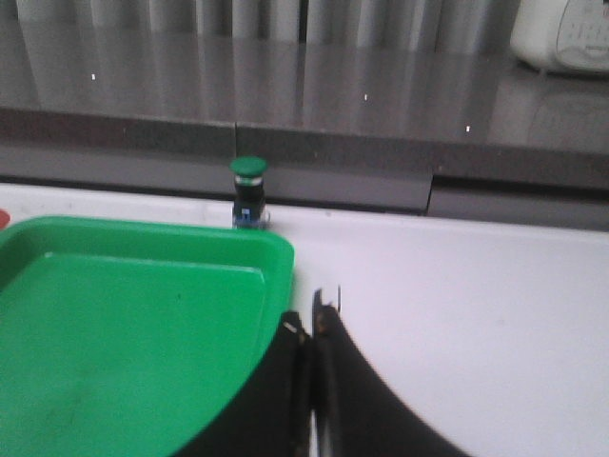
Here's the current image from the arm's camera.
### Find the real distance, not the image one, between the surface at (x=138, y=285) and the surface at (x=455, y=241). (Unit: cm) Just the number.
32.2

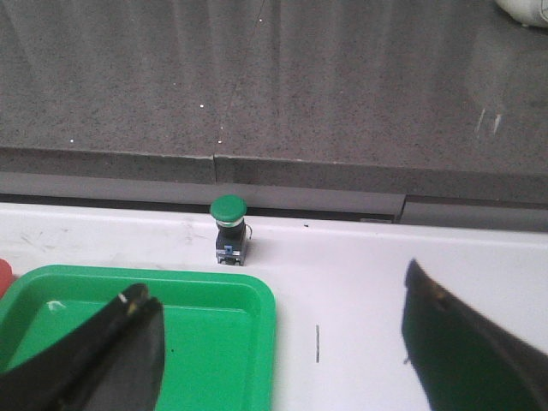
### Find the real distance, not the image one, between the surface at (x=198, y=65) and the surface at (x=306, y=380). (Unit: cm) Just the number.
46.8

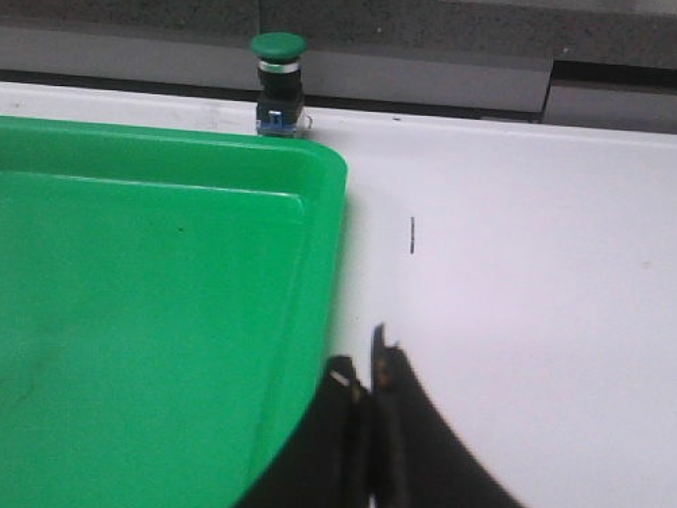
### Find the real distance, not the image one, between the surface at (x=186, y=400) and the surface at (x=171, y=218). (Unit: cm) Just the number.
13.7

